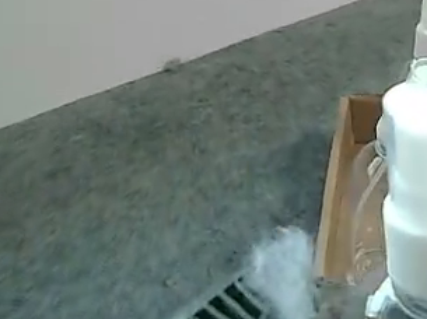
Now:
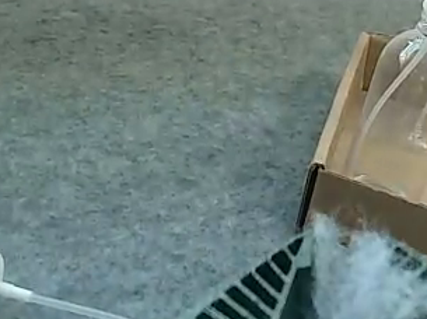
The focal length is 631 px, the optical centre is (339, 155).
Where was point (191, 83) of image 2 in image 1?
[198, 181]
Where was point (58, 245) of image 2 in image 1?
out of view
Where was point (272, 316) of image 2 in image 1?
on the gripper
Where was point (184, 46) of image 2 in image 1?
[185, 140]
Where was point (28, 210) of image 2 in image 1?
out of view
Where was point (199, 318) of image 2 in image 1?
on the gripper
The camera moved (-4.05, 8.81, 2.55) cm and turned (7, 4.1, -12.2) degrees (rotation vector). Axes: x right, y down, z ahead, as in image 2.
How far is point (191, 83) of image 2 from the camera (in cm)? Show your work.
Match in image 1: (198, 181)
Lens distortion: small
Corrected for the turn = (198, 181) rotated by (-7, -4.1, 12.2) degrees = (138, 223)
Shift in y = 223 − 83 = 140 px
Pixels from centre = 223 − 155 = 68 px
Depth = (focal length × move down − pixels from centre × move ahead) / shift = (631 × 8.81 − 68 × 2.55) / 140 = (5559.11 − 173.4) / 140 = 5385.71 / 140 = 38.5 cm
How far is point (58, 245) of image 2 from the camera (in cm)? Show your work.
Match in image 1: out of view, so can't triangulate
Estimated depth ≈ 26.4 cm
